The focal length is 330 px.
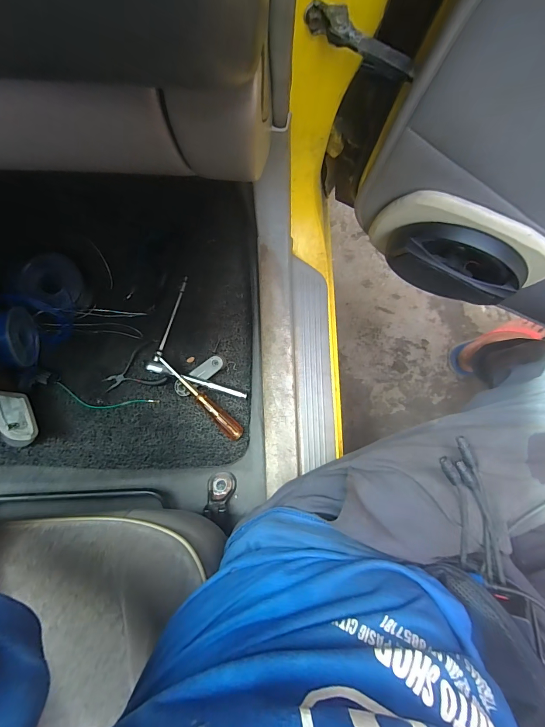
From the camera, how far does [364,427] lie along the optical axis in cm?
82.3

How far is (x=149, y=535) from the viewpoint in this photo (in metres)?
0.35

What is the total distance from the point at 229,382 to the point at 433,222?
1.345ft

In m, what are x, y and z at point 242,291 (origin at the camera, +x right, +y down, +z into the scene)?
(-0.057, -0.134, 0.615)

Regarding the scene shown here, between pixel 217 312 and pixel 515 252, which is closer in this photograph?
pixel 515 252

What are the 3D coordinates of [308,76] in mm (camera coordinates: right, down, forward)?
(36, -288, 330)

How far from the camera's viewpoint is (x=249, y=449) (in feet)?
1.91

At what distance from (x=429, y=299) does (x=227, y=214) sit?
1.786 feet

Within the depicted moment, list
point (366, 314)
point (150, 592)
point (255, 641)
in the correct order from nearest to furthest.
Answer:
point (255, 641) < point (150, 592) < point (366, 314)

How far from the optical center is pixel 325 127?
1.317ft

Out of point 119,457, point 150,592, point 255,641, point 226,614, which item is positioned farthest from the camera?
point 119,457

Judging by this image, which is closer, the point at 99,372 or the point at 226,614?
the point at 226,614

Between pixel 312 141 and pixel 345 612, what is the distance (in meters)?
0.51

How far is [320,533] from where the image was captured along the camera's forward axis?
333 millimetres

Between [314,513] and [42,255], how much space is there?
0.59m

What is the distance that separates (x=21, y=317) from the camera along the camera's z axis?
21.53 inches

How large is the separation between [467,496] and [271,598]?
0.21 meters

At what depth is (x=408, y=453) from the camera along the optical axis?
0.37m

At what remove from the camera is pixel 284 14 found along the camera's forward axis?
0.25 meters

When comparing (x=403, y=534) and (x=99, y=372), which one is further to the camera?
(x=99, y=372)

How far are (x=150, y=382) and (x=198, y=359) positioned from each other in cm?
9.6

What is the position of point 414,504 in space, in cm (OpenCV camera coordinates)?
(14.1, 14.1, 32.7)

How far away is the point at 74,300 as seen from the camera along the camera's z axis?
0.56m
